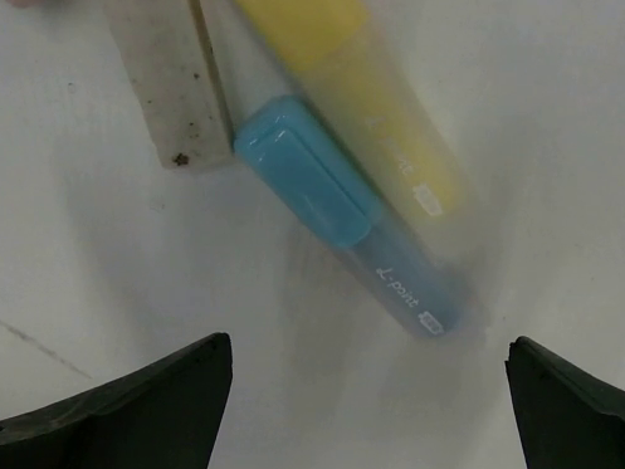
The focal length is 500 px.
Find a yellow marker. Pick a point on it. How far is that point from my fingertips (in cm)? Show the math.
Where the fingertips would meet: at (367, 346), depth ≈ 14.9 cm
Yellow marker: at (316, 25), depth ≈ 11.6 cm
Ahead = object depth − fingertip depth = 11.6 − 14.9 = -3.3 cm
Right of the fingertips ≈ -1.1 cm
Down from the fingertips ≈ -8.0 cm
Total distance = √(ahead² + right² + down²) = √((-3.3)² + (-1.1)² + (-8.0)²) = 8.7 cm
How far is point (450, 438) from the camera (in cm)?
24.9
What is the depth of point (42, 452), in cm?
6.9
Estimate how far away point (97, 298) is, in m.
0.179
